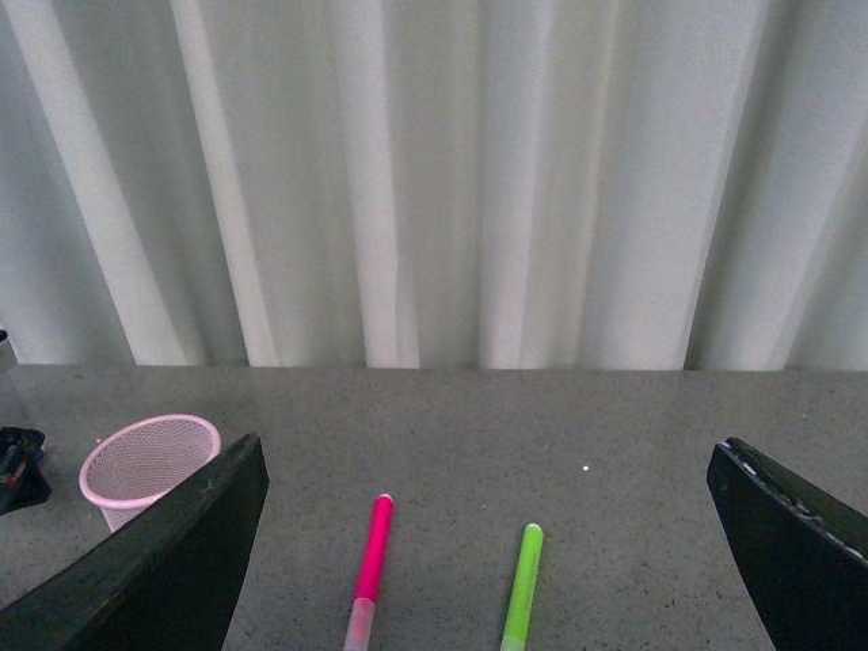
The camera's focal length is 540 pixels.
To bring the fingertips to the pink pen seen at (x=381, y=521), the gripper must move 5 cm to the left, 28 cm down and 22 cm forward.
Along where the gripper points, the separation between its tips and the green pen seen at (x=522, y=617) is 14 cm.
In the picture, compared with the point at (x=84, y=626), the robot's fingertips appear higher.
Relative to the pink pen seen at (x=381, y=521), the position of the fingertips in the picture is higher.
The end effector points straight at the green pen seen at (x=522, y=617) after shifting 5 cm to the right and 28 cm down.
